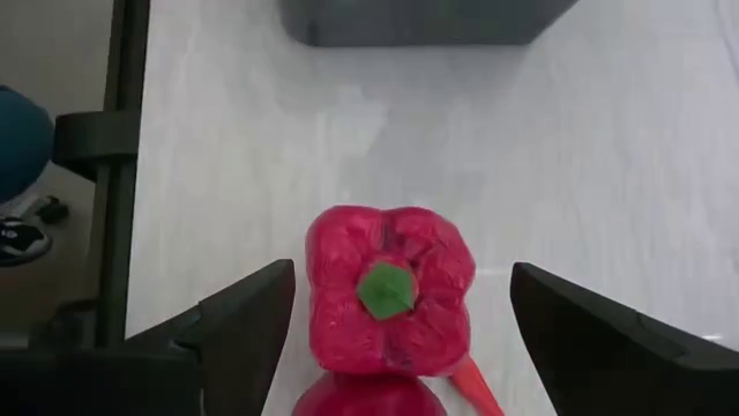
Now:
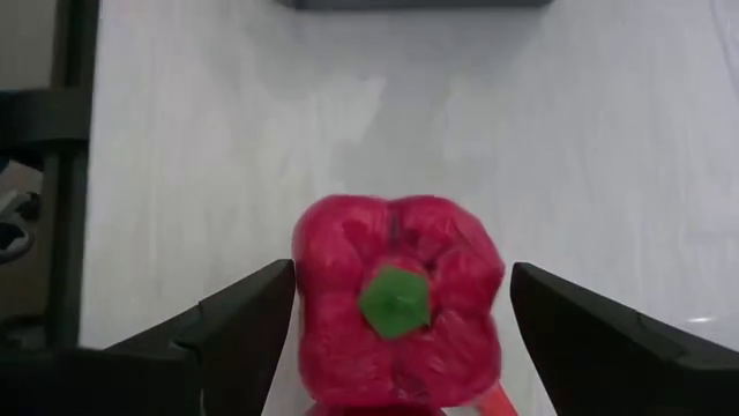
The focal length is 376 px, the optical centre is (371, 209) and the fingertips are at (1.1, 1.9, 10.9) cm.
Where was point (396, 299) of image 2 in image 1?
[386, 288]
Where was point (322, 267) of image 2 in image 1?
[328, 262]
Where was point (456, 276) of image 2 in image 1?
[434, 272]
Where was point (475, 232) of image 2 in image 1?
[451, 237]
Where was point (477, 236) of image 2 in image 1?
[453, 240]
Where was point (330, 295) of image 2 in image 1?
[334, 284]
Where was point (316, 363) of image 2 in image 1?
[323, 337]
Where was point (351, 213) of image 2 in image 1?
[353, 220]
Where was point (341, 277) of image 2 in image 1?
[343, 271]
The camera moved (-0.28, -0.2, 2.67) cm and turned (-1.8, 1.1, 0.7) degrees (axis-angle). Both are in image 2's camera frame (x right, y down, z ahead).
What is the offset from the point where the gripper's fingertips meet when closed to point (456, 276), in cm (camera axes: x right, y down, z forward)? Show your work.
Match in image 1: (434, 272)
Lens distortion: small
Corrected for the turn = (434, 272) rotated by (1.8, -1.1, -0.7) degrees = (427, 259)
Shift in x = 427 - 456 = -29 px
Pixels from centre = 427 - 371 = 56 px
Depth = (focal length * move right - pixels from centre * move ahead) / shift = (376 * (-0.28) - 56 * 2.67) / (-29) = (-105.28 - 149.52) / (-29) = -254.8 / (-29) = 8.8 cm
Right of the camera = (x - centre x) * depth / focal length = (456 - 371) * 8.8 / 376 = 2.0 cm
Down from the camera = (y - centre y) * depth / focal length = (276 - 209) * 8.8 / 376 = 1.6 cm
From the fingertips = (right, down, depth) - fingertips = (2.0, 1.6, 8.8) - (1.1, 1.9, 10.9) = (0.9, -0.3, -2.1) cm
Between the fingers? maybe
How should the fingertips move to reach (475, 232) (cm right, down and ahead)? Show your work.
Match in image 1: (451, 237)
Lens distortion: small
Corrected for the turn = (451, 237) rotated by (1.8, -1.1, -0.7) degrees = (444, 224)
Shift in x = 444 - 475 = -31 px
Pixels from centre = 444 - 371 = 73 px
Depth = (focal length * move right - pixels from centre * move ahead) / shift = (376 * (-0.28) - 73 * 2.67) / (-31) = (-105.28 - 194.91) / (-31) = -300.19 / (-31) = 9.7 cm
Right of the camera = (x - centre x) * depth / focal length = (475 - 371) * 9.7 / 376 = 2.7 cm
Down from the camera = (y - centre y) * depth / focal length = (232 - 209) * 9.7 / 376 = 0.6 cm
From the fingertips = (right, down, depth) - fingertips = (2.7, 0.6, 9.7) - (1.1, 1.9, 10.9) = (1.6, -1.3, -1.2) cm
Between the fingers? maybe
